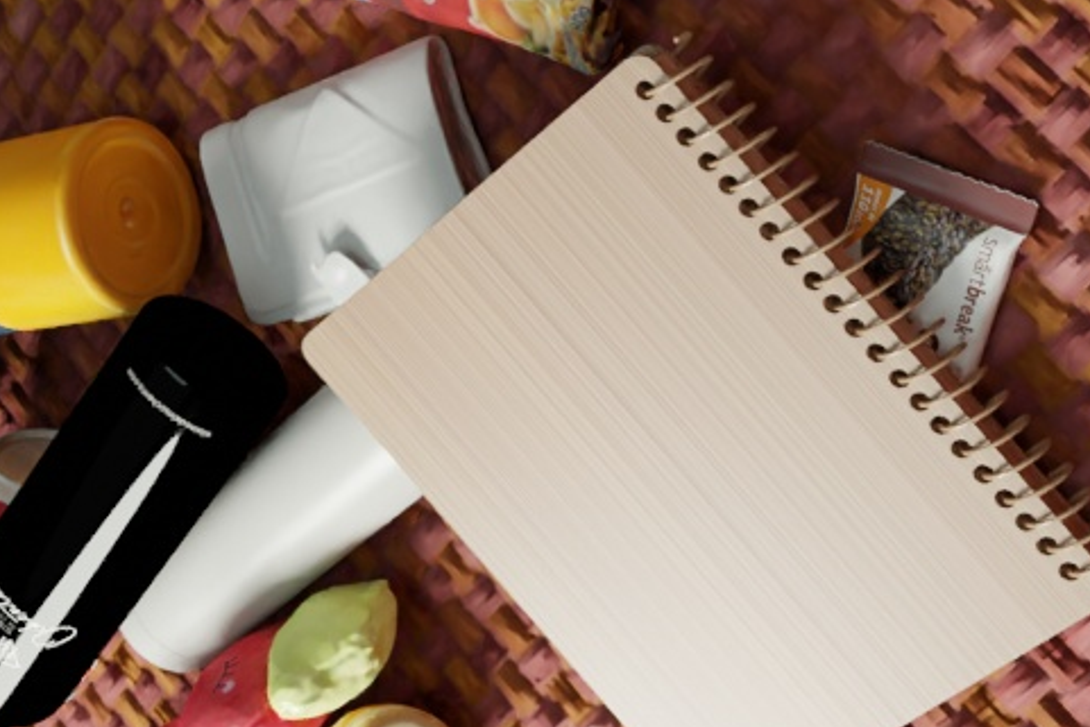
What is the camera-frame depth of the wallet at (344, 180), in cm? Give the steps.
Opposite edges: (224, 252), (482, 143)
True span across the line of sight ≈ 10.0 cm
Span in the image = √((482 − 224)² + (252 − 143)²) = 280 px
Focal length ≈ 2080 px
Distance = focal length × true span ÷ span in the image = 2080 × 10.0 ÷ 280 = 74.3 cm
